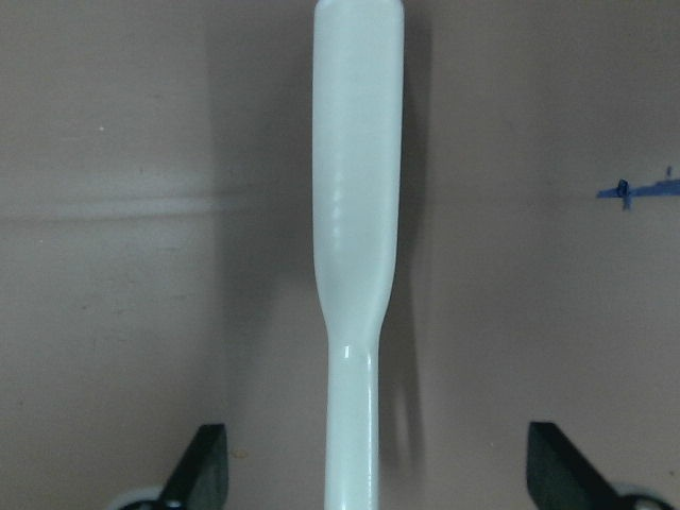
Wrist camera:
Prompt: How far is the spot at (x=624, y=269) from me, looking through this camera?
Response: About 27.6 cm

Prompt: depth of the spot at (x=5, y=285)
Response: About 27.0 cm

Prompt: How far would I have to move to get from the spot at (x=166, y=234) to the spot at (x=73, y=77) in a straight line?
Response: About 9.4 cm

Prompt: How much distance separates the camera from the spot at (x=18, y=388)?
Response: About 27.8 cm

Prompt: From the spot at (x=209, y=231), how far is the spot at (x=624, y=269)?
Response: About 23.2 cm

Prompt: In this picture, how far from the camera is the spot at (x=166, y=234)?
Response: About 26.8 cm

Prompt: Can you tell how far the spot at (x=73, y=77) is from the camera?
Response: About 25.7 cm

